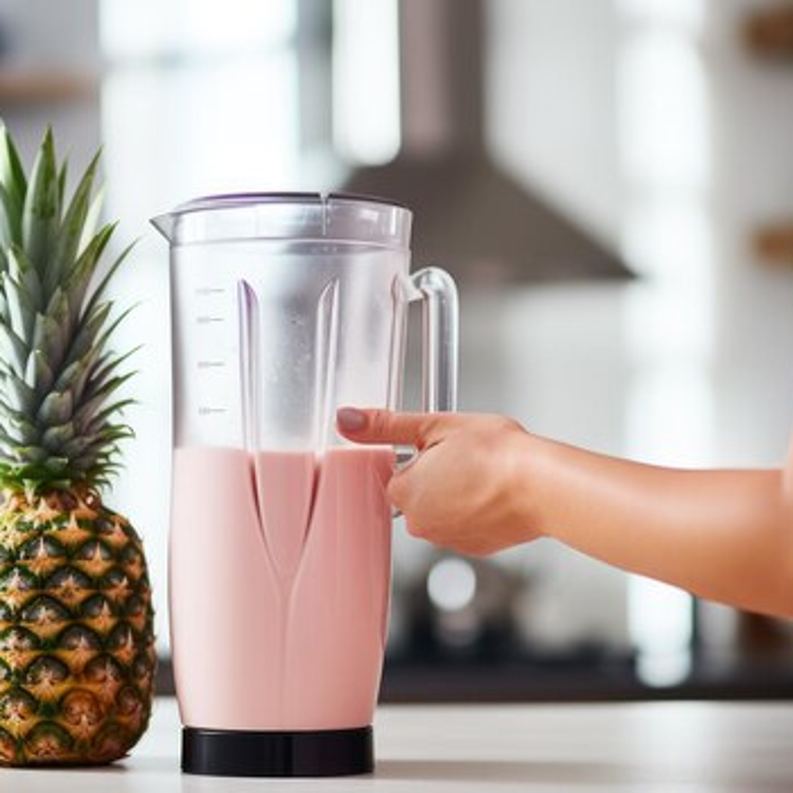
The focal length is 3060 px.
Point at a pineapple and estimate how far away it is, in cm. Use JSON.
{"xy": [46, 482], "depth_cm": 151.8}
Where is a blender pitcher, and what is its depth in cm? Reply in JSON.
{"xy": [285, 471], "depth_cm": 147.5}
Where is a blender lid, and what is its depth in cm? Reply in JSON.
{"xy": [288, 218], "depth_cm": 149.1}
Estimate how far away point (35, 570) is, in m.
1.485
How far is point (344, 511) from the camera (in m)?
1.481
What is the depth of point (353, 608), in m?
1.481
